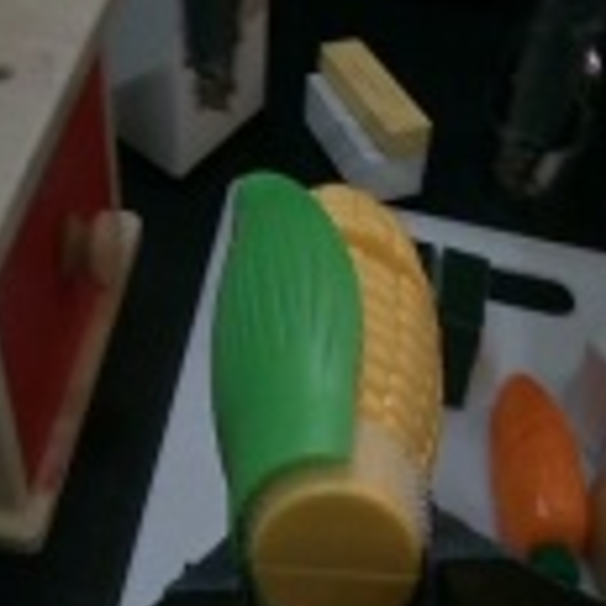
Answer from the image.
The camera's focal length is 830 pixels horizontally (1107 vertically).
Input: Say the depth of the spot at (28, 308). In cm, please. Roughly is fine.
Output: 27 centimeters
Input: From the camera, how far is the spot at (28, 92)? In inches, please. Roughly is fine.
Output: 11 inches
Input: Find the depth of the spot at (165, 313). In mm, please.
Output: 356 millimeters
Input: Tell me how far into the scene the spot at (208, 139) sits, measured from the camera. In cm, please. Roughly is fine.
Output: 41 centimeters
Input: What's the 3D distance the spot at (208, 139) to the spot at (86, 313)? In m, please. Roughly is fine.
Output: 0.11 meters
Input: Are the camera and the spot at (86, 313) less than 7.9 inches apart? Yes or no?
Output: no
